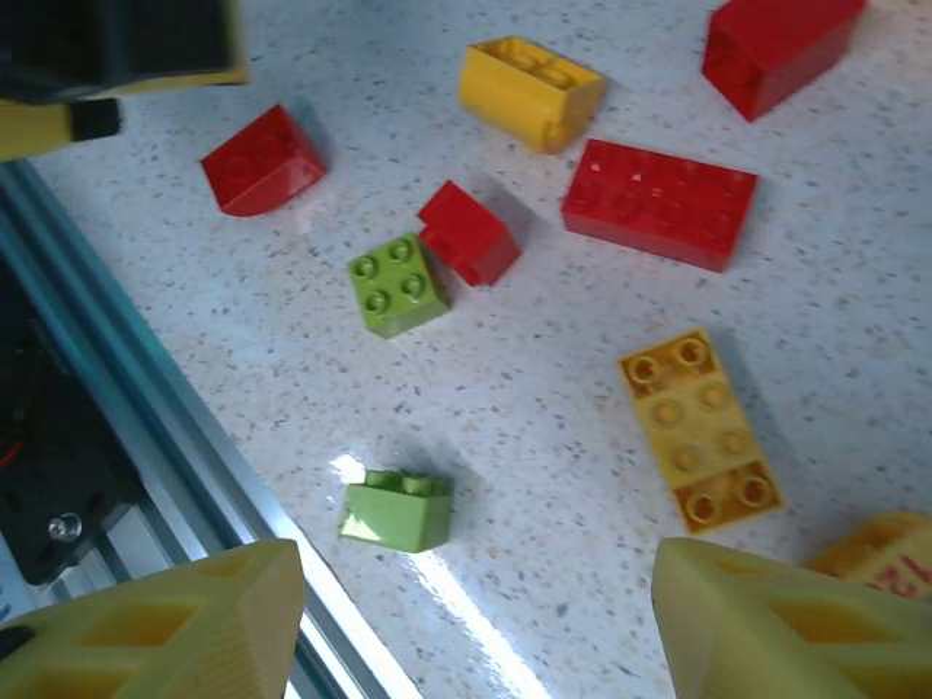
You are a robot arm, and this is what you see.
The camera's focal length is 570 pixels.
Query: Left or right: which way must the jaws travel to line up with the small green brick located at (396, 510)? Answer in JSON.
Result: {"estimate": "left"}
Query: is the red plate located at (660, 201) more right than the gripper fingers
Answer in JSON.
Result: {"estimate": true}
Query: Determine the left-right offset of the green square brick located at (396, 284) from the fingertips. Report lengths in cm. Answer in JSON. Use signs: + is right.
Result: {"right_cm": -3}
Query: If the end effector should aim straight at the yellow curved brick located at (532, 91), what in-plane move is needed? Report lengths in cm. Answer in JSON. Use signs: + is right and up.
Result: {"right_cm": 2, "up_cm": 7}
Query: lateral delta fingertips to the yellow plate located at (699, 430)
Report lengths in cm. Answer in JSON. Positive means right.
Result: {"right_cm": 7}
Query: What distance is the metal rail located at (160, 437) from the robot's fingertips? Report lengths in cm. Answer in JSON.
Result: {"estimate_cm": 24}
